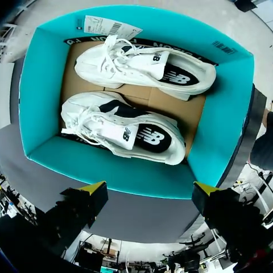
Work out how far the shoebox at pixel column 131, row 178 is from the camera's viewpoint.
0.211 metres.

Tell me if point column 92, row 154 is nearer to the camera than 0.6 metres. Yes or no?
Yes.

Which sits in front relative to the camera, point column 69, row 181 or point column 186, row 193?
Point column 186, row 193.

